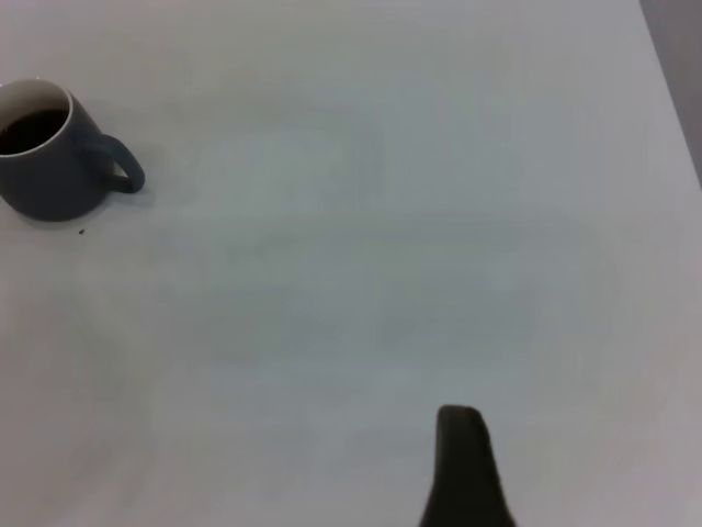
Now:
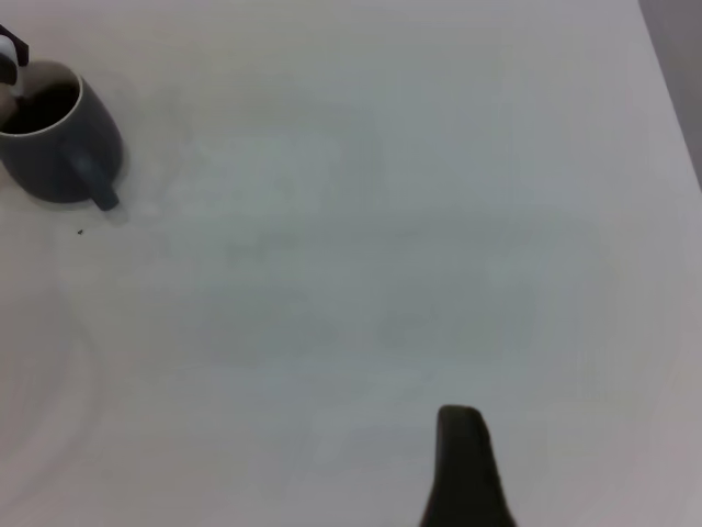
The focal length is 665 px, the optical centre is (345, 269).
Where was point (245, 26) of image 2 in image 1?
[246, 28]
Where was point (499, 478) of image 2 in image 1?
[499, 479]
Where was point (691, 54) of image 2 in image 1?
[692, 56]
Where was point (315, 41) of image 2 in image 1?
[316, 42]
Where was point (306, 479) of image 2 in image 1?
[306, 480]
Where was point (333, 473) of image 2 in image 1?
[334, 474]
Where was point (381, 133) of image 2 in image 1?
[381, 134]
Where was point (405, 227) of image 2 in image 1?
[405, 229]
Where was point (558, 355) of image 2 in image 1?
[559, 356]
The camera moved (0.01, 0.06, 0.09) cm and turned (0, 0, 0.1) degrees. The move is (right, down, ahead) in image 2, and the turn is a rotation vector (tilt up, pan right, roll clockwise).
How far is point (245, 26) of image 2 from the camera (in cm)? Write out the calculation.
Match in image 1: (246, 28)
Lens distortion: small
With the camera's turn undone = (246, 28) rotated by (0, 0, -0.1) degrees = (246, 28)
Disparity in y = 28 - 26 = 2 px, too small to triangulate
Depth ≈ 68.4 cm
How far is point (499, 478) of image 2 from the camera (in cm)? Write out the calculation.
Match in image 1: (499, 479)
Lens distortion: small
With the camera's turn undone = (499, 479) rotated by (0, 0, -0.1) degrees = (499, 479)
Disparity in y = 479 - 478 = 1 px, too small to triangulate
Depth ≈ 45.5 cm
